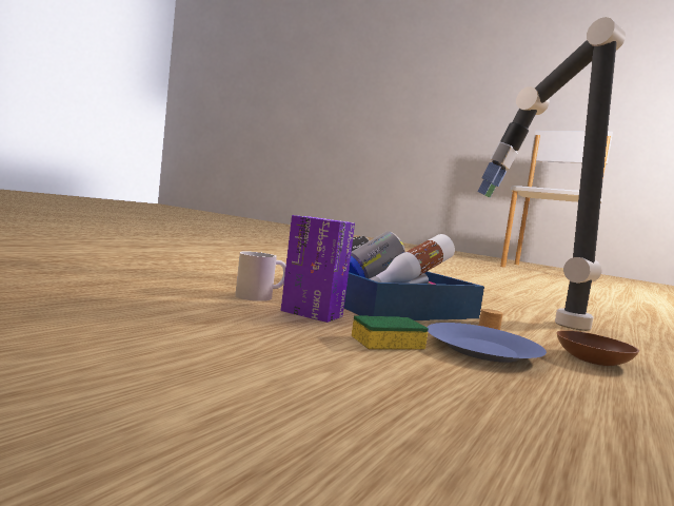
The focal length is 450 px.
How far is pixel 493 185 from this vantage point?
128.7 centimetres

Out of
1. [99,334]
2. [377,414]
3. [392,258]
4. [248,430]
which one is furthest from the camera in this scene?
[392,258]

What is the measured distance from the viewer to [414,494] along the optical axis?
1.109 feet

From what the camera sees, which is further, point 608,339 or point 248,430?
point 608,339

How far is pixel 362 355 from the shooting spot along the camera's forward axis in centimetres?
65.2

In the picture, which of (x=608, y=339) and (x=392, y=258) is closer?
(x=608, y=339)

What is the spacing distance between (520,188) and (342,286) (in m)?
1.987

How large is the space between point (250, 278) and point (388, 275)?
0.281 m

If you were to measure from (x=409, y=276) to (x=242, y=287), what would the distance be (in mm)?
345

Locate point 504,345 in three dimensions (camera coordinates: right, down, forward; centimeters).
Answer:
(29.5, 16.2, 79.4)

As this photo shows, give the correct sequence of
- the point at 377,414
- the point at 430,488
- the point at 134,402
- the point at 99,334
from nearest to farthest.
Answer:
the point at 430,488 < the point at 134,402 < the point at 377,414 < the point at 99,334

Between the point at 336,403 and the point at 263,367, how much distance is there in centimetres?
11.9

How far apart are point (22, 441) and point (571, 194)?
2.547 metres

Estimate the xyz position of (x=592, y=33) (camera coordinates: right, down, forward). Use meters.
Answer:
(0.583, -0.501, 1.034)

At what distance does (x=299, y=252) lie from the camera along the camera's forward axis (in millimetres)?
835

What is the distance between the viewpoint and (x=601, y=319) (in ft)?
3.994

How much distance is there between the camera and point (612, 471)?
41.0 cm

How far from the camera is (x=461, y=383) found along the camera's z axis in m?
0.591

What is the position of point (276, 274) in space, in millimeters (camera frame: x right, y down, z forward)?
(-171, 61, 1282)

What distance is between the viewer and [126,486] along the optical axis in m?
0.307

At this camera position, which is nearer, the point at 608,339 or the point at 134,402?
the point at 134,402

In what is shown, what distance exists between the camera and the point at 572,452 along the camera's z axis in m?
0.437

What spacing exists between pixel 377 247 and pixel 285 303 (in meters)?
0.254
